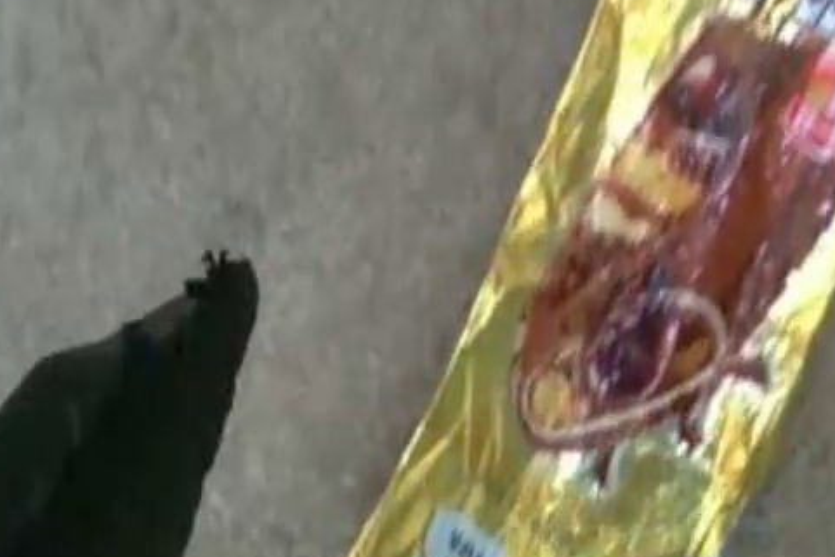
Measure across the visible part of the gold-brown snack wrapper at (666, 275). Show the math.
True size ≈ 6.8 cm
Opposite edges: (514, 206), (811, 341)
Size in pixels = sqrt((811 - 514)^2 + (341 - 206)^2) = 326 px
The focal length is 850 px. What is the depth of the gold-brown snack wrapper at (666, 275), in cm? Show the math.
Distance from the camera = focal length * true size / size in pixels = 850 * 6.8 / 326 = 17.7 cm
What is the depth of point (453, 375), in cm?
18.0
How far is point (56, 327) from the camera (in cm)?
20.2
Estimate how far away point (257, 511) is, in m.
0.193
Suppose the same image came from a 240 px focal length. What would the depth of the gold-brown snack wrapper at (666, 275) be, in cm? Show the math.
Distance from the camera = focal length * true size / size in pixels = 240 * 6.8 / 326 = 5.0 cm
